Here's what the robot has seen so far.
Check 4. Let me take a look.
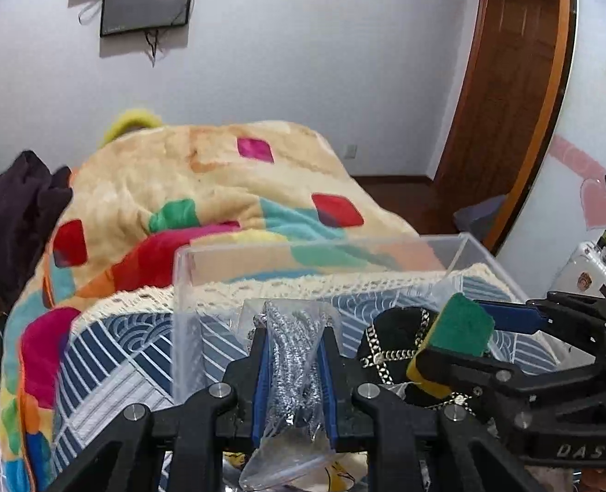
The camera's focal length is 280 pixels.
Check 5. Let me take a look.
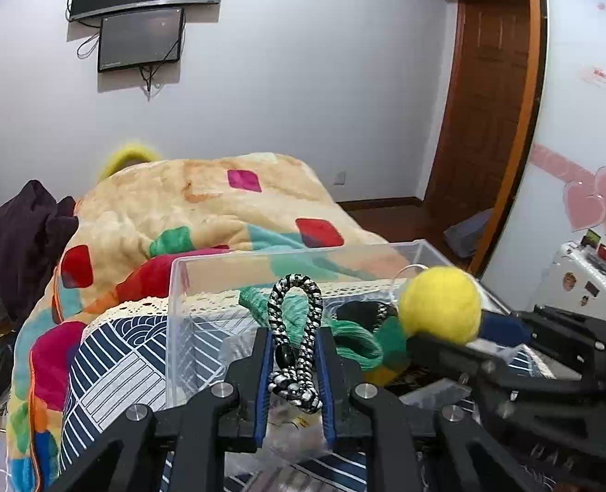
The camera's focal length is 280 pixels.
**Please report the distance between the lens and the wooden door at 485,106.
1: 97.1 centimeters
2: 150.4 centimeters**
2

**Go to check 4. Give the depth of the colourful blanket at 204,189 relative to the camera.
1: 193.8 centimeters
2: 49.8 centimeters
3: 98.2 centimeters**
2

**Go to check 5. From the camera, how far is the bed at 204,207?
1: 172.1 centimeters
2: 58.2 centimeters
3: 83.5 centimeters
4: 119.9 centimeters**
2

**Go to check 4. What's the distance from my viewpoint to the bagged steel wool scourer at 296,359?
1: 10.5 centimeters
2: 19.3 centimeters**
1

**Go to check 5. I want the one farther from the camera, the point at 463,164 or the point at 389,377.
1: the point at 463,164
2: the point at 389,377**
1

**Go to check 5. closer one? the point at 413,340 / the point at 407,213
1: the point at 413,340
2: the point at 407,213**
1

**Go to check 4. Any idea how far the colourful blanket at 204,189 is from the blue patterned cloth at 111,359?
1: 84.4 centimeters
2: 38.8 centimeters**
2

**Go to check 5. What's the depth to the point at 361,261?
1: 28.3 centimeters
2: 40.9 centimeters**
1

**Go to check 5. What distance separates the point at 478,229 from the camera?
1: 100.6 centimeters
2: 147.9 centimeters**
2

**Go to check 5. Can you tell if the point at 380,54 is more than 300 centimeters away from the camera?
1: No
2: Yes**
1

